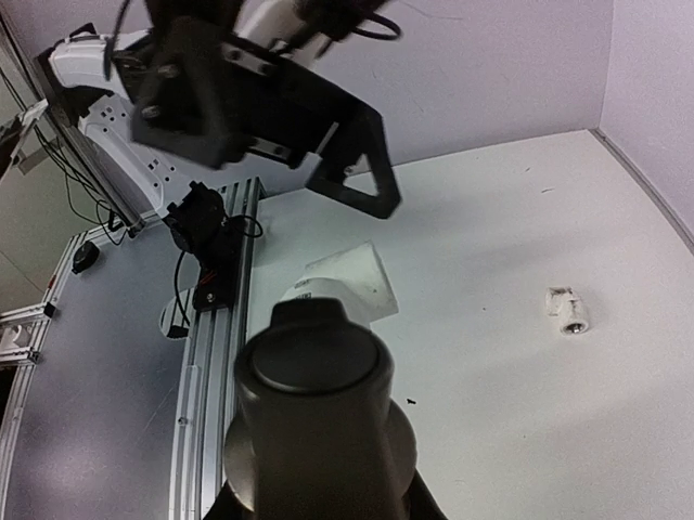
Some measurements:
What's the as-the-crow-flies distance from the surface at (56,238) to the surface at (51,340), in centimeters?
87.1
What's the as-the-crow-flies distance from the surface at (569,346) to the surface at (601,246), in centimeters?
17.9
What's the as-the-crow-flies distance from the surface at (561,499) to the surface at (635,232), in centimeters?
41.2
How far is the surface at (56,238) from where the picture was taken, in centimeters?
123.4
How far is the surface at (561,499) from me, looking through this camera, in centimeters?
28.5
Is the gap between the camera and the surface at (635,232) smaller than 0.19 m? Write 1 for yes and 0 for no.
0
